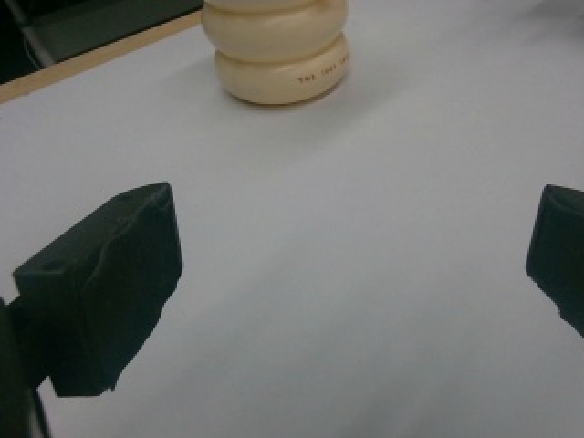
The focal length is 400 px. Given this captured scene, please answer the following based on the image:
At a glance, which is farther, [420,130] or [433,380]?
[420,130]

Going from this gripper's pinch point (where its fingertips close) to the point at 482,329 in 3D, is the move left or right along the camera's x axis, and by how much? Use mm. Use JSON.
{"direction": "right", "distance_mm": 57}

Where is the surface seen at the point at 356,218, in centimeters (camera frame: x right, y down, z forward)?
(3.4, 0.0, 20.5)

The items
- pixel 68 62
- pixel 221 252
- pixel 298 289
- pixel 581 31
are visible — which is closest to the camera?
pixel 298 289

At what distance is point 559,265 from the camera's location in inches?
3.08

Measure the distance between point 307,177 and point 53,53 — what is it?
1642 millimetres

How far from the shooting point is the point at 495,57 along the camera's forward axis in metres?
0.30

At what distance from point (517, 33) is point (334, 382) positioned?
338mm

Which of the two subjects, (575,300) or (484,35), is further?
(484,35)

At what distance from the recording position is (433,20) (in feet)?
1.20

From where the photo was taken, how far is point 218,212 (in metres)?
0.22

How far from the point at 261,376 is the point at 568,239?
11.9 centimetres

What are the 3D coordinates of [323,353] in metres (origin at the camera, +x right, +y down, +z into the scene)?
(0.013, 0.053, 0.157)

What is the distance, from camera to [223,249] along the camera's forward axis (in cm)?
20.3

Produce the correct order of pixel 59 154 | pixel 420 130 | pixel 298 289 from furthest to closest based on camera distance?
pixel 59 154 > pixel 420 130 > pixel 298 289

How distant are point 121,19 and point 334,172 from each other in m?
1.69

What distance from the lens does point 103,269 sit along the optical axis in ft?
0.23

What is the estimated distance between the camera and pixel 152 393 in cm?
15.6

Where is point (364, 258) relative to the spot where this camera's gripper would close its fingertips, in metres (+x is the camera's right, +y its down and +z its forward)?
(0.015, 0.017, 0.077)

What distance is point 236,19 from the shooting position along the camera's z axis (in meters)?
0.25

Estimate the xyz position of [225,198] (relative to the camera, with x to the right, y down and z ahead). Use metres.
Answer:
(-0.037, -0.012, 0.230)

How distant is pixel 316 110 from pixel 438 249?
145 millimetres

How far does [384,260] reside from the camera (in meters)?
0.18

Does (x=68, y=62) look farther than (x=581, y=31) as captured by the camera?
Yes

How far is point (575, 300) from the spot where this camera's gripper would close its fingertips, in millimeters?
54

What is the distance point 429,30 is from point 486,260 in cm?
26.6

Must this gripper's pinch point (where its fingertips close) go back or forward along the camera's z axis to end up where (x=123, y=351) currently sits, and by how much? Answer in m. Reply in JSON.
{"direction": "back", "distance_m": 0.035}
